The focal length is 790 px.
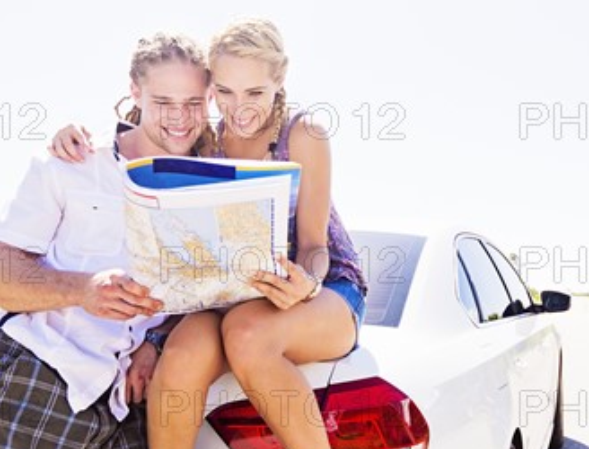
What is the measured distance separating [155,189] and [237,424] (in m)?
0.65

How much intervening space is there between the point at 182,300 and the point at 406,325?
0.83 m

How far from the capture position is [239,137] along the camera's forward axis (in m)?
2.31

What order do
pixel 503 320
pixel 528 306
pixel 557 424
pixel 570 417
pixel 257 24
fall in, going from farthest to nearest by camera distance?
pixel 570 417
pixel 557 424
pixel 528 306
pixel 503 320
pixel 257 24

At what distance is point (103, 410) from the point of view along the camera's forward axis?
1983 mm

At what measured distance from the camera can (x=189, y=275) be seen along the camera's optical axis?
187 cm

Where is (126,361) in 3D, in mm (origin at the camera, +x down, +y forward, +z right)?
(350, 2046, -427)

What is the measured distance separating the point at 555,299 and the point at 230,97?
2676 millimetres

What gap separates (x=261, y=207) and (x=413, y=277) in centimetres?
107

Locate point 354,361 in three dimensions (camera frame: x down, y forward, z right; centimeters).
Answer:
(37, 211, 16)

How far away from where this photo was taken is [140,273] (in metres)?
1.87

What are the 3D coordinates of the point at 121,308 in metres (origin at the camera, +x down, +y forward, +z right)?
(0.20, 1.89, -0.41)

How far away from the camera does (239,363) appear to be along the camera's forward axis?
6.32 ft

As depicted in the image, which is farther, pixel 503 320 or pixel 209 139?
pixel 503 320

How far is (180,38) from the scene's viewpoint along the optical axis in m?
2.18

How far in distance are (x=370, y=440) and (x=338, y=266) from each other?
20.4 inches

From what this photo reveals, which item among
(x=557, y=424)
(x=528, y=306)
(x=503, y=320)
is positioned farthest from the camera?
(x=557, y=424)

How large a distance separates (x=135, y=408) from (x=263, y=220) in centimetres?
64

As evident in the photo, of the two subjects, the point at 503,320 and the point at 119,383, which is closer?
the point at 119,383

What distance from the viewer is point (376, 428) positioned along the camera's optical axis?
6.62 ft

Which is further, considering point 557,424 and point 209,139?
point 557,424

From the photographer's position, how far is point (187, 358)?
1.94m

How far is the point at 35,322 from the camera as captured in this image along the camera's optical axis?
203 cm
